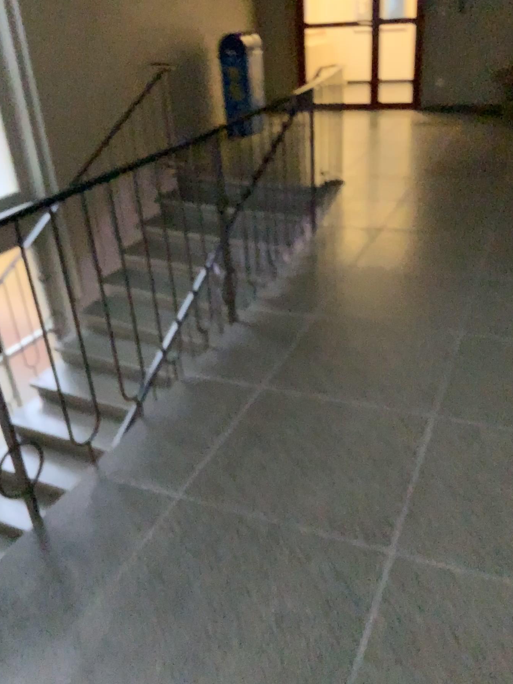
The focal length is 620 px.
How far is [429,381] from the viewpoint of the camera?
8.14 ft

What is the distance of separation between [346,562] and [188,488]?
59cm

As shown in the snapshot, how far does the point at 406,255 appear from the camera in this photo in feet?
12.2

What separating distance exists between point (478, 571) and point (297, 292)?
1.94m

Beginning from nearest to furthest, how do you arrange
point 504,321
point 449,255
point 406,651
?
1. point 406,651
2. point 504,321
3. point 449,255

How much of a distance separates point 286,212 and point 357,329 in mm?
1413

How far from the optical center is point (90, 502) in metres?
2.02

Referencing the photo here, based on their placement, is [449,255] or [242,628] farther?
[449,255]

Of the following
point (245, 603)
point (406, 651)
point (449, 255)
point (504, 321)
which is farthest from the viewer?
point (449, 255)

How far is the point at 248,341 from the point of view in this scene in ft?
9.45

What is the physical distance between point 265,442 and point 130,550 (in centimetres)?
63

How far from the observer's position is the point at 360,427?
2.25 metres

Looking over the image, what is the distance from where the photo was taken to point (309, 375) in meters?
2.59

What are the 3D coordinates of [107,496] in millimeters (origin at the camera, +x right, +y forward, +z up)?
(-488, 2037, -507)

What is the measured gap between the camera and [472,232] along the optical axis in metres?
3.98

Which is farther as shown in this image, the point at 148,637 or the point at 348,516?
the point at 348,516

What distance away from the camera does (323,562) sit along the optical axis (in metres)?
1.72

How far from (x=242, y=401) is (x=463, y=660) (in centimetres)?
125

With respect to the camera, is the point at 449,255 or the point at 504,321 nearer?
the point at 504,321

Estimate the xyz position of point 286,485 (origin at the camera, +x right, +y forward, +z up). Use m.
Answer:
(0.10, 2.01, -0.46)

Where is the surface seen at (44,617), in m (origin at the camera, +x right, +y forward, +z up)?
(-0.55, 1.62, -0.72)

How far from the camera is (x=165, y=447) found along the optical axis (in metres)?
2.24

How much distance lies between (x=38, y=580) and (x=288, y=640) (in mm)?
718
